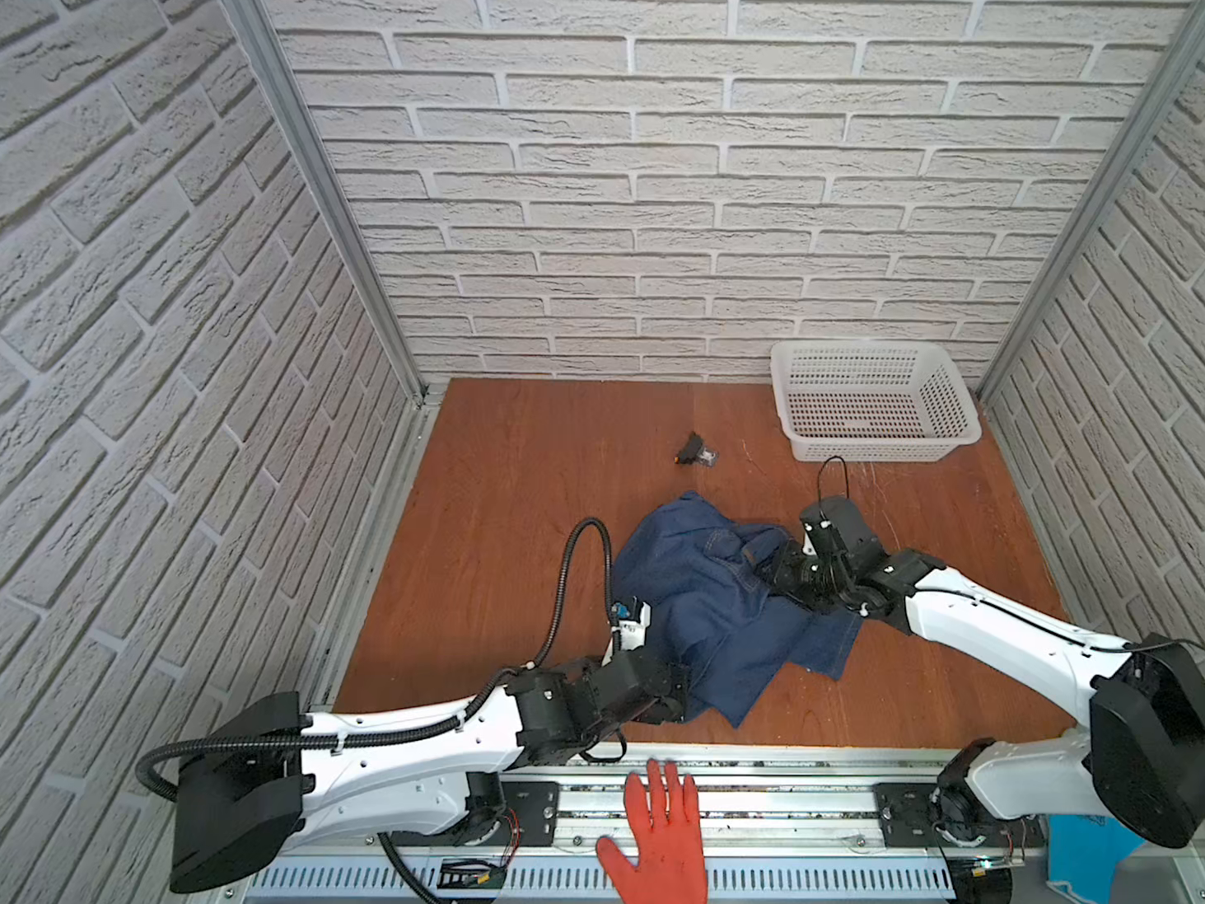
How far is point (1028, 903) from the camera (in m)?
0.705
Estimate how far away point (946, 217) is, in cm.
100.2
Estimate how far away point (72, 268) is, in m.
0.536
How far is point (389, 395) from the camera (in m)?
1.192
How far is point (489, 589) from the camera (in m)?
0.953
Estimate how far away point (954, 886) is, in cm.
72.0
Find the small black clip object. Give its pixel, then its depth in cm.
(693, 452), 111.9 cm
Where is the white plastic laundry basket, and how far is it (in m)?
(899, 402), 1.233 m
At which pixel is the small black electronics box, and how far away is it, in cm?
(455, 872), 73.7 cm
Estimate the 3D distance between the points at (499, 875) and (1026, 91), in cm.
125.0
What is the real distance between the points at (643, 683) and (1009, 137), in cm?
93.3
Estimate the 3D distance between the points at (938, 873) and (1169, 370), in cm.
72.8
